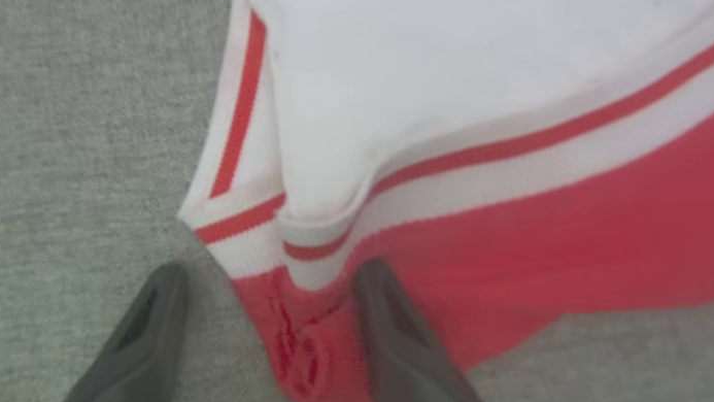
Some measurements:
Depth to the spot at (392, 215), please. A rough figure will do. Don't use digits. Ten centimetres
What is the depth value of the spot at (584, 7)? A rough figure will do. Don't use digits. Twelve centimetres
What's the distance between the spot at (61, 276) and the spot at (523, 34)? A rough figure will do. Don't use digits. Eleven centimetres
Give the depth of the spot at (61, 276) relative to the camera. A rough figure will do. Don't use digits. Nine centimetres
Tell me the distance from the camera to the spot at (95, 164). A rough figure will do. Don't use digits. Ten centimetres
